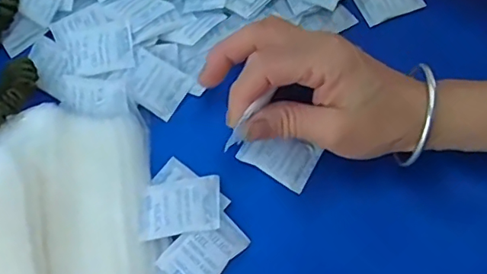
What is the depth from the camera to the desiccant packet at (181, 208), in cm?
29.7
